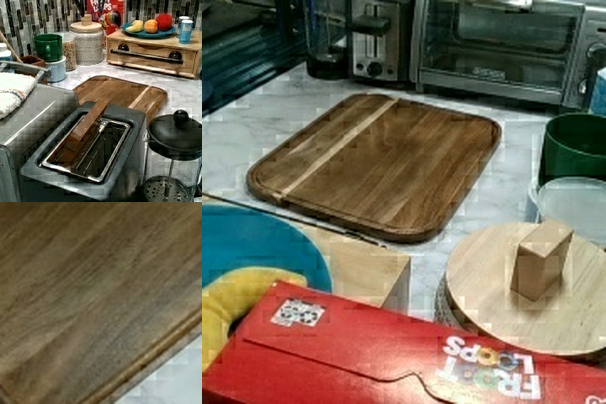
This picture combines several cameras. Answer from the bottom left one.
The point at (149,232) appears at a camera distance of 457 millimeters.
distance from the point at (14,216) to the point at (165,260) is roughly 118 millimeters
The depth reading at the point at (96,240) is 457 millimeters.
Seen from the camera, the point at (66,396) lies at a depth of 457 millimeters.
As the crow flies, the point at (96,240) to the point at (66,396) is 118 millimeters.
